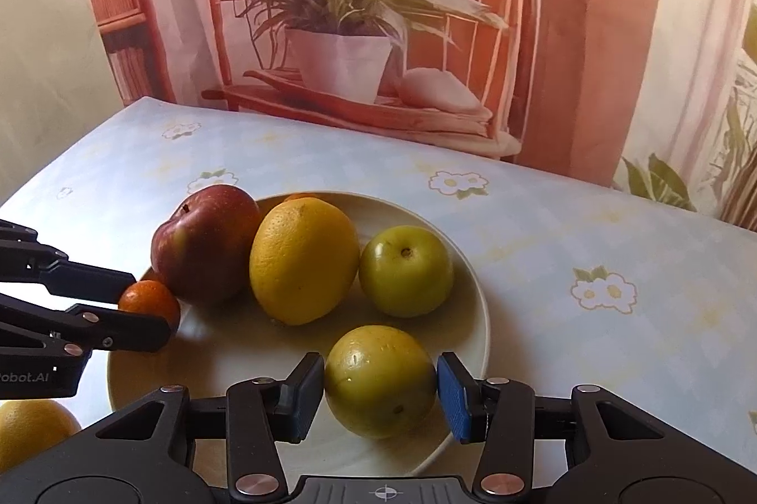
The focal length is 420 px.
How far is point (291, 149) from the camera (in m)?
0.361
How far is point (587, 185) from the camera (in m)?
0.316
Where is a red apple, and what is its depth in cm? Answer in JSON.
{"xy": [203, 248], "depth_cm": 19.7}
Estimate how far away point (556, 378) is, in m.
0.196
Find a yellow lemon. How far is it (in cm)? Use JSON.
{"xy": [305, 251], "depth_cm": 18.9}
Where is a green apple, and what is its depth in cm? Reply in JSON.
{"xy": [404, 263], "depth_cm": 19.6}
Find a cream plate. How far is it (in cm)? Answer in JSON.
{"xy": [231, 344], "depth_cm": 21.5}
